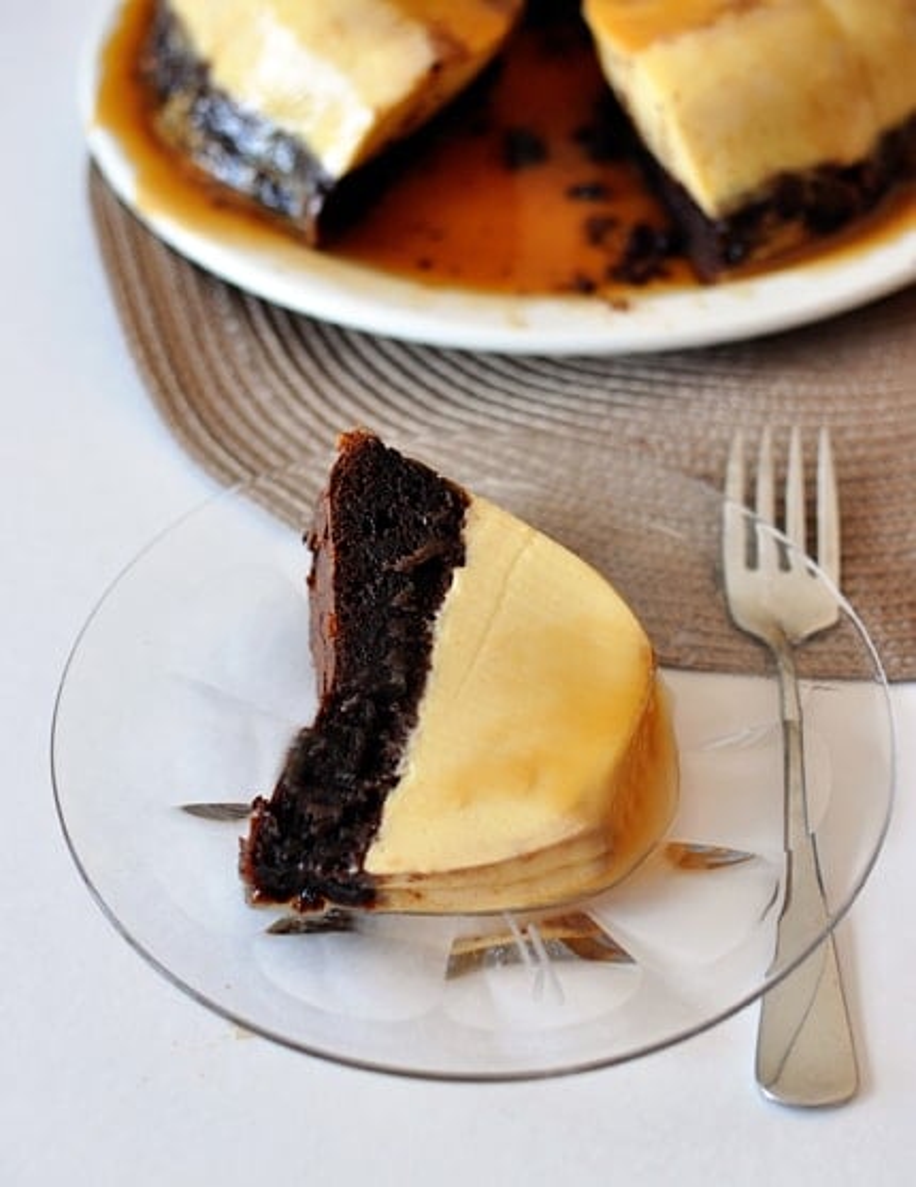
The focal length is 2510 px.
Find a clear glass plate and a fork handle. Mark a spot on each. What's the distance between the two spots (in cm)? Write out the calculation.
Clear glass plate: pixel (488, 977), depth ≈ 54.0 cm
Fork handle: pixel (812, 985), depth ≈ 55.4 cm
Offset across the image ≈ 7.2 cm
Depth offset = 55.4 − 54.0 = 1.4 cm
Total distance = √(offset across the image² + depth offset²) = √(7.2² + 1.4²) = 7.3 cm
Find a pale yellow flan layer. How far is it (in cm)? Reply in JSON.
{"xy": [527, 738], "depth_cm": 55.4}
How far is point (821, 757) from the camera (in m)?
0.57
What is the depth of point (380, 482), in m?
0.62
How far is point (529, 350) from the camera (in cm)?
72.0
